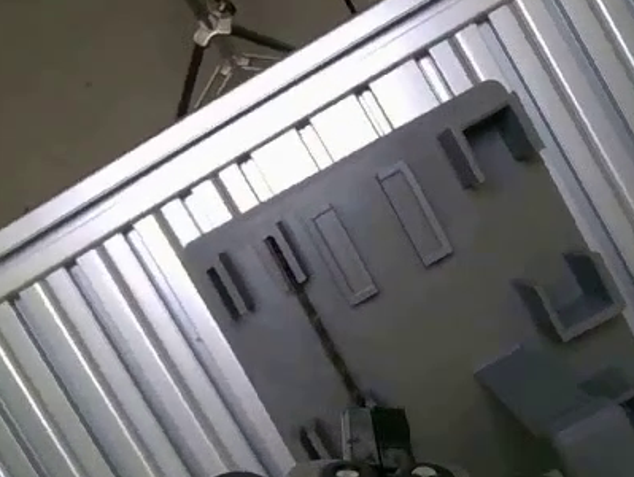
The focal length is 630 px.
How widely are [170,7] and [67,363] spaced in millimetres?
901

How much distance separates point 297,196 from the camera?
356 millimetres

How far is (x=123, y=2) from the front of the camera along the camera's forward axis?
1.126m

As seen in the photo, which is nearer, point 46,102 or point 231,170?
point 231,170

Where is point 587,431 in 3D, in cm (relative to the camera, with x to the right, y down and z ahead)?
(9.7, 6.9, 22.1)

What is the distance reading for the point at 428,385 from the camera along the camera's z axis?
0.358 m

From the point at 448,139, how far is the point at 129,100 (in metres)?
0.911

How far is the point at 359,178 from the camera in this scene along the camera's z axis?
13.95 inches

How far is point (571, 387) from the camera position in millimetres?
264

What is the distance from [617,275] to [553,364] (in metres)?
0.065

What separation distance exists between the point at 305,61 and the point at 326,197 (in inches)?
3.14

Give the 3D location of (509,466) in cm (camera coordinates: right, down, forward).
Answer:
(11.2, 13.3, 36.0)

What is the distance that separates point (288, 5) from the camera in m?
1.117

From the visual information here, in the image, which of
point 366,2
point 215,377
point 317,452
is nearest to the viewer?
point 317,452

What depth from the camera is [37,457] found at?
0.372 meters

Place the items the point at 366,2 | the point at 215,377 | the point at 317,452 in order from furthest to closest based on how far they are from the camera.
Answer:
the point at 366,2, the point at 215,377, the point at 317,452

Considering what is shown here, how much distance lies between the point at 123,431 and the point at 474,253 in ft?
0.755

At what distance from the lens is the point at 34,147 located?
1.133 meters

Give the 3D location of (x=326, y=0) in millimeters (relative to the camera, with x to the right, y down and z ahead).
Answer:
(17, -416, 1114)

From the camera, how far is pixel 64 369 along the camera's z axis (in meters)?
0.372

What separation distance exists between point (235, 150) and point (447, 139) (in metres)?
0.120

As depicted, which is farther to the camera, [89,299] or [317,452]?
[89,299]

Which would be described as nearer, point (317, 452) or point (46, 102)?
point (317, 452)
